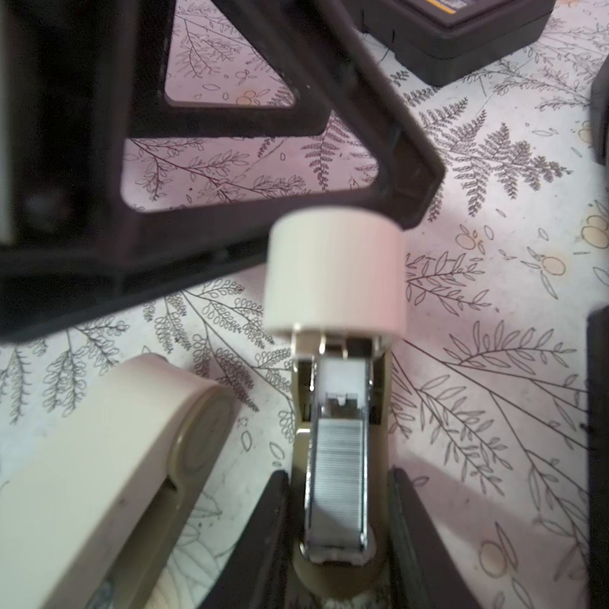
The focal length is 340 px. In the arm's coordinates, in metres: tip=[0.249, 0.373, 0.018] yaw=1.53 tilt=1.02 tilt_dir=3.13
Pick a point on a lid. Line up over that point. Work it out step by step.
Lid: at (85, 475)
Where the gripper would land: (335, 490)
Gap right in the image ~ -0.052 m
Gap up in the image ~ 0.002 m
Image right, in the arm's axes = (cos(yaw), sin(yaw)) = (cos(1.53), sin(1.53)) = (0.041, 0.999)
Image up, in the arm's axes = (-sin(yaw), cos(yaw)) = (-0.999, 0.041)
Move = gap right * image right + gap up * image up = -0.052 * (0.041, 0.999) + 0.002 * (-0.999, 0.041) = (-0.004, -0.052) m
New position = tip + move = (0.249, 0.373) + (-0.004, -0.052) = (0.245, 0.321) m
Length of the move = sqrt((-0.004)**2 + (-0.052)**2) = 0.052 m
Lined up to begin with (within 0.02 m)? 0.052 >= 0.02, so no
